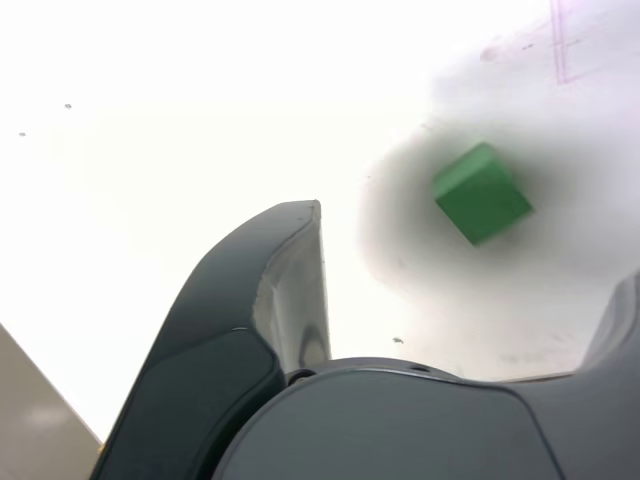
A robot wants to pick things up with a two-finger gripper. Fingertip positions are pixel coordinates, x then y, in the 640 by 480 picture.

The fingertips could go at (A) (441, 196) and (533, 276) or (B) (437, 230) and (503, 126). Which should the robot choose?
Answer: B

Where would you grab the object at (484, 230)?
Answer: [[435, 216], [522, 157]]

